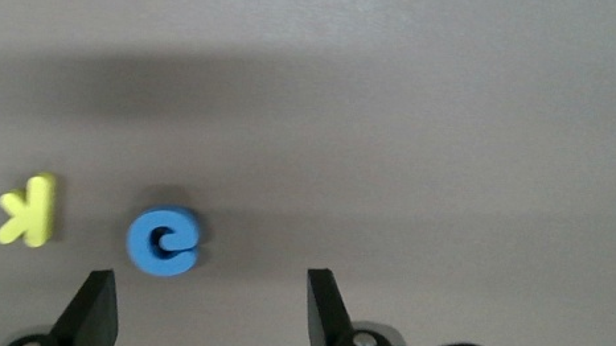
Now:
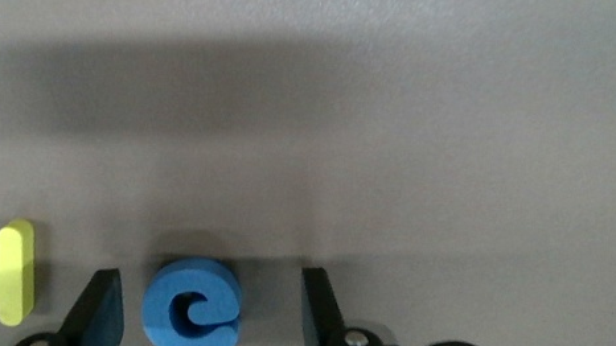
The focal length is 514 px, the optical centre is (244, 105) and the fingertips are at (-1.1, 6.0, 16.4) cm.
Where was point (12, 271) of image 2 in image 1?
[39, 207]
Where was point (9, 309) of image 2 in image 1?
[35, 236]
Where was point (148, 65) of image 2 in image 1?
[148, 69]
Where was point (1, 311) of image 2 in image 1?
[29, 236]
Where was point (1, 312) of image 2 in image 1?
[29, 237]
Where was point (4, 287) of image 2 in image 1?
[32, 219]
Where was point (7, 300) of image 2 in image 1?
[33, 229]
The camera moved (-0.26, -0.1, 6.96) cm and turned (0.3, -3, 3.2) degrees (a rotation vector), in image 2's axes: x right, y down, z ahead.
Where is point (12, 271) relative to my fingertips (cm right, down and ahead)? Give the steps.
Same point in image 1: (39, 207)
Lens distortion: small
With the camera's turn undone = (39, 207) rotated by (-0.3, 3, -3.2) degrees = (75, 218)
Shift in x = 75 − 12 = 63 px
Pixels from centre = 75 − 244 = -169 px
Depth = (focal length × move right − pixels from centre × move ahead) / shift = (514 × (-0.26) − (-169) × 6.96) / 63 = (-133.64 − (-1176.24)) / 63 = 1042.6 / 63 = 16.5 cm
Right of the camera = (x − centre x) × depth / focal length = (12 − 244) × 16.5 / 514 = -7.4 cm
Down from the camera = (y − centre y) × depth / focal length = (271 − 105) × 16.5 / 514 = 5.3 cm
Offset = (right, down, depth) − fingertips = (-7.4, 5.3, 16.5) − (-1.1, 6.0, 16.4) = (-6.3, -0.7, 0.1) cm
If I closed now, would that point be between the fingertips? no
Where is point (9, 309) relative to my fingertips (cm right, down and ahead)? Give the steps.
Same point in image 1: (35, 236)
Lens distortion: small
With the camera's turn undone = (35, 236) rotated by (-0.3, 3, -3.2) degrees = (73, 247)
Shift in x = 73 − 9 = 64 px
Pixels from centre = 73 − 244 = -171 px
Depth = (focal length × move right − pixels from centre × move ahead) / shift = (514 × (-0.26) − (-171) × 6.96) / 64 = (-133.64 − (-1190.16)) / 64 = 1056.52 / 64 = 16.5 cm
Right of the camera ≈ -7.7 cm
Down from the camera ≈ 6.7 cm
Offset = (right, down, depth) − fingertips = (-7.7, 6.7, 16.5) − (-1.1, 6.0, 16.4) = (-6.6, 0.7, 0.1) cm
If I closed now, would that point be between the fingertips? no
